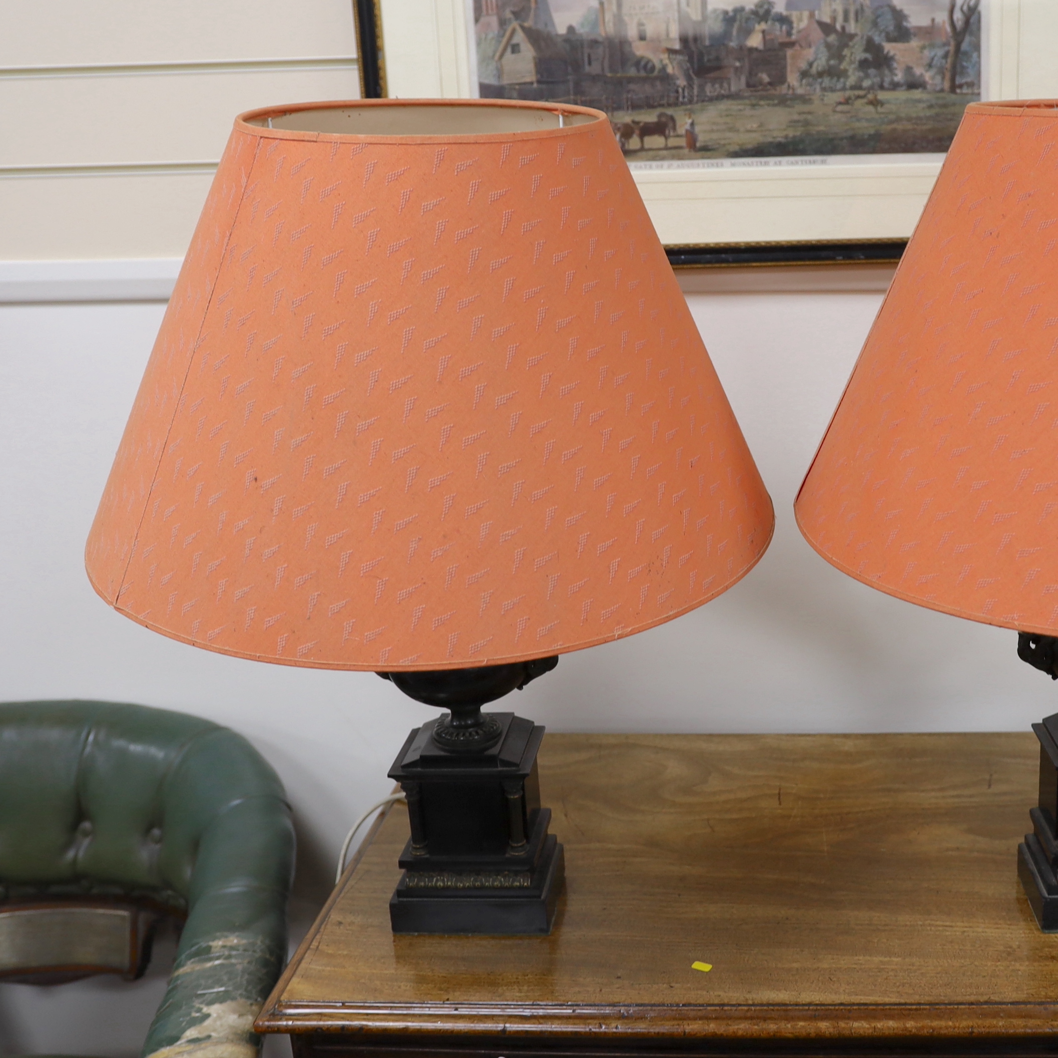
[INFO] width of the table lamp near (430, 450) in scene (cm): 55.9
[INFO] the table lamp near (430, 450) depth estimate (cm): 97.3
